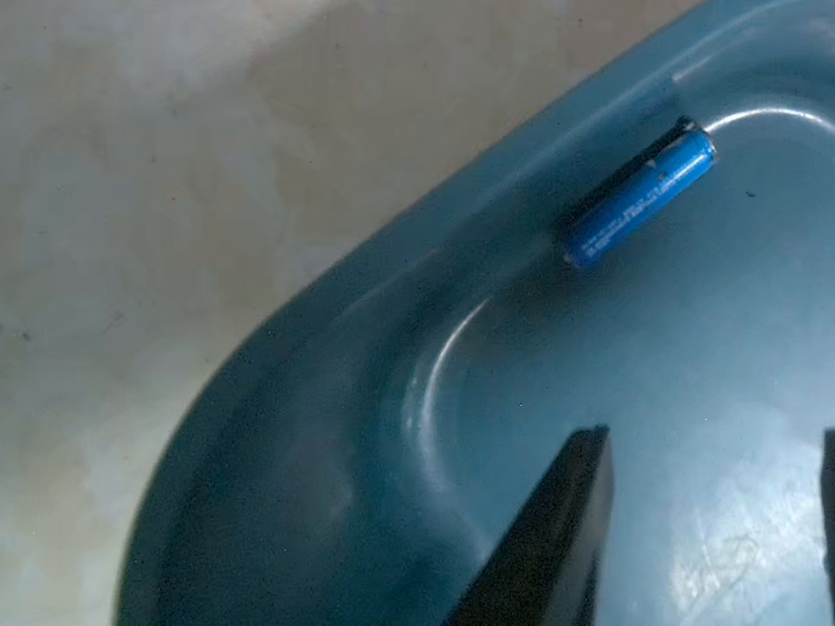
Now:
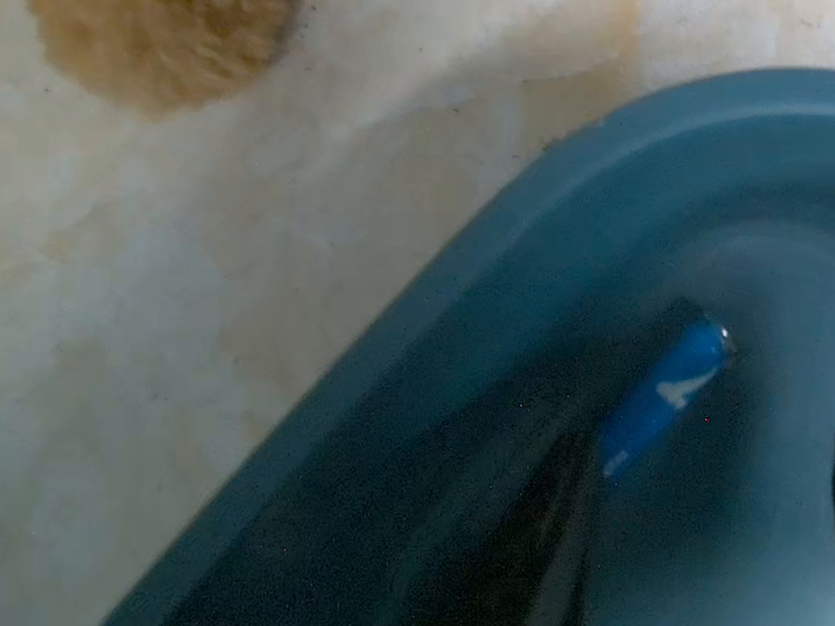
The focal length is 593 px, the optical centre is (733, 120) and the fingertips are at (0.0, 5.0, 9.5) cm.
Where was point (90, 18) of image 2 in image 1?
out of view
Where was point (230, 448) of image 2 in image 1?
[259, 176]
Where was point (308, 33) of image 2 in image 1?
out of view
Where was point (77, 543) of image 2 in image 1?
[76, 234]
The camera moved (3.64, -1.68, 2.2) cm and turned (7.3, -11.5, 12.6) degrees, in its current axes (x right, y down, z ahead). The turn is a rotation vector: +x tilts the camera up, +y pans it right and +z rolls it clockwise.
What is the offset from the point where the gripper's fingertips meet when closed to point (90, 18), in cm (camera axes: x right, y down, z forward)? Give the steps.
Match in image 1: out of view, so can't triangulate
Depth by eye ≈ 11.9 cm
Right of the camera ≈ -13.0 cm
Down from the camera ≈ -1.9 cm
Offset = (right, down, depth) - fingertips = (-13.0, -1.9, 11.9) - (0.0, 5.0, 9.5) = (-13.0, -6.9, 2.4) cm
Between the fingers? no
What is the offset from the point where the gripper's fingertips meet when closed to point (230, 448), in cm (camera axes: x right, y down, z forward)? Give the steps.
Match in image 1: (259, 176)
Lens distortion: small
Corrected for the turn = (259, 176) rotated by (-7.3, 11.5, -12.6) degrees = (446, 323)
Parallax in x = 446 - 230 = 216 px
Pixels from centre = 446 - 733 = -287 px
Depth = (focal length * move right - pixels from centre * move ahead) / parallax = (593 * 3.64 - (-287) * 2.2) / 216 = (2158.52 - (-631.4)) / 216 = 2789.92 / 216 = 12.9 cm
Right of the camera ≈ -11.0 cm
Down from the camera ≈ 6.7 cm
Offset = (right, down, depth) - fingertips = (-11.0, 6.7, 12.9) - (0.0, 5.0, 9.5) = (-11.0, 1.7, 3.4) cm
Between the fingers? no
